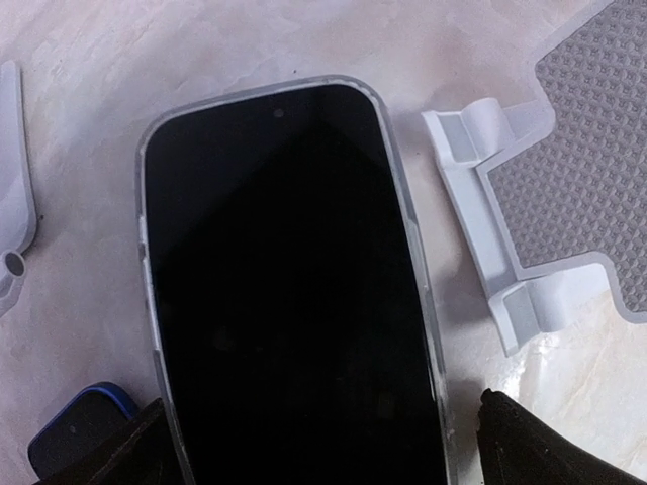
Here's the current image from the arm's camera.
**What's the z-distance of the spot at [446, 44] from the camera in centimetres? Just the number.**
10.9

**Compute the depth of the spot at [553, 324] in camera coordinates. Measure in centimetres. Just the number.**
8.0

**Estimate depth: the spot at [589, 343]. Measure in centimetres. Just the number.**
9.5

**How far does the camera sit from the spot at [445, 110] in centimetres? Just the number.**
10.7

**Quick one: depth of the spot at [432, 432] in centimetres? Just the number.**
8.4

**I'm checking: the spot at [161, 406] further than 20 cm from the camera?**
No.

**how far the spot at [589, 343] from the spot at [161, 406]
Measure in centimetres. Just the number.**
13.8

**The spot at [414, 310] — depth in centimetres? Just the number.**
8.8

